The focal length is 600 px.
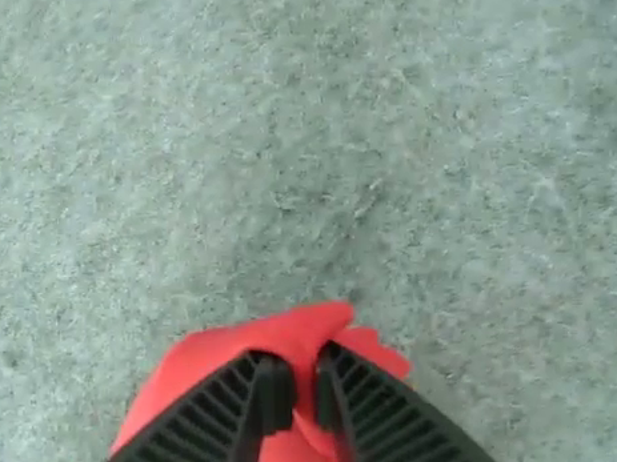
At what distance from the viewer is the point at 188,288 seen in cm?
31.2

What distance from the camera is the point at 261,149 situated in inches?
12.45

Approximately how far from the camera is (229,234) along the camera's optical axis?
1.023ft

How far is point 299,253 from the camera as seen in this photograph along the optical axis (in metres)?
0.303

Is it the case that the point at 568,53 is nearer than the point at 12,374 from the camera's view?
Yes

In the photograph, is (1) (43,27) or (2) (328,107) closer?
(2) (328,107)

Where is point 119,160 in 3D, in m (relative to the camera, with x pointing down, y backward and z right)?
(-0.038, -0.332, -0.102)

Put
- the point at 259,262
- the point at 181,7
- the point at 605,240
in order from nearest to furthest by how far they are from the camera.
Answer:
the point at 605,240 < the point at 259,262 < the point at 181,7

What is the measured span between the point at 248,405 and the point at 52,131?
282mm

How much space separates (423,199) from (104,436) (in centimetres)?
20.1

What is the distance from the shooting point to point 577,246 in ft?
0.907

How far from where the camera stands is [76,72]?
347mm

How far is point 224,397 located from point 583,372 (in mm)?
211

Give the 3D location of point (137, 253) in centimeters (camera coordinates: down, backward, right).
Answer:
(1.2, -32.1, -9.0)

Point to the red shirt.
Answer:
[307, 332]

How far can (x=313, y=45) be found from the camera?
1.050ft

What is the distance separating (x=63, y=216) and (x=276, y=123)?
0.127 metres

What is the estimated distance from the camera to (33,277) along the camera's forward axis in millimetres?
331
